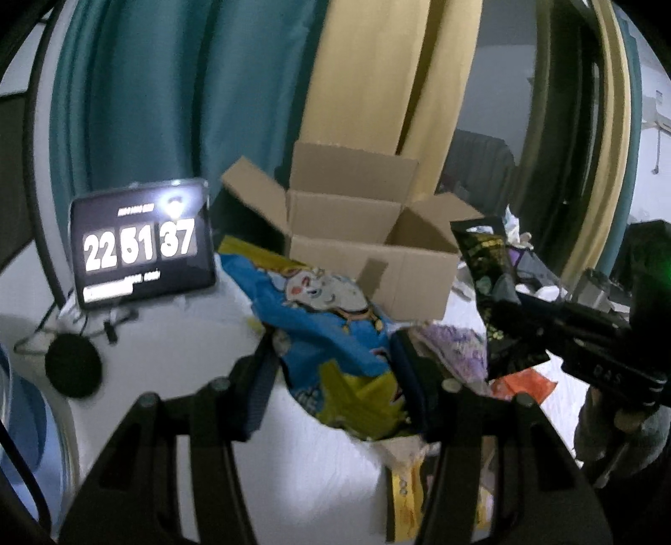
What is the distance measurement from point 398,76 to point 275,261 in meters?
0.458

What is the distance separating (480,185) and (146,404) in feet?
4.064

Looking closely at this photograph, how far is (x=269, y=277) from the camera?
4.22 inches

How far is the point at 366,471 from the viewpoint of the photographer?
199 millimetres

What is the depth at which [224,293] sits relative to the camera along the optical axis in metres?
0.390

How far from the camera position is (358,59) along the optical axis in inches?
13.43

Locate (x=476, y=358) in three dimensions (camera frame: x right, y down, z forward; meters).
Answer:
(0.182, 0.111, 0.286)

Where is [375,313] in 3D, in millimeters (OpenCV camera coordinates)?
(18, 18, 115)

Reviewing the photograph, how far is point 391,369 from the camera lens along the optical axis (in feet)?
0.325

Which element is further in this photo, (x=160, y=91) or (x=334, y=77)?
(x=334, y=77)

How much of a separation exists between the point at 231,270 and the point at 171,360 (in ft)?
0.801

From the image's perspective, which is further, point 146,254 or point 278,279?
point 146,254

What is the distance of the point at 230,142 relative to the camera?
1.238 feet

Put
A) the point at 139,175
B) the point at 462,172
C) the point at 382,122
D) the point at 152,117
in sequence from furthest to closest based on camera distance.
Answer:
the point at 462,172 > the point at 382,122 > the point at 139,175 > the point at 152,117

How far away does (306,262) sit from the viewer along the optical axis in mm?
320

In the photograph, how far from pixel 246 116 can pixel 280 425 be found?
1.521ft

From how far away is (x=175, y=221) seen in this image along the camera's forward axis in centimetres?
33.5

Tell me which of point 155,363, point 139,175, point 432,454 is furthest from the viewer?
point 139,175

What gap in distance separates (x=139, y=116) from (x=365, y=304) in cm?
45.2

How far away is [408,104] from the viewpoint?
41.7 cm

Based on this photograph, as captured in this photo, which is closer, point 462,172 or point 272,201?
point 272,201

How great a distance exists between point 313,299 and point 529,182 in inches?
52.08

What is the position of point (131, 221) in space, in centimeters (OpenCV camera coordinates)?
(-30.3, -7.5, 29.1)
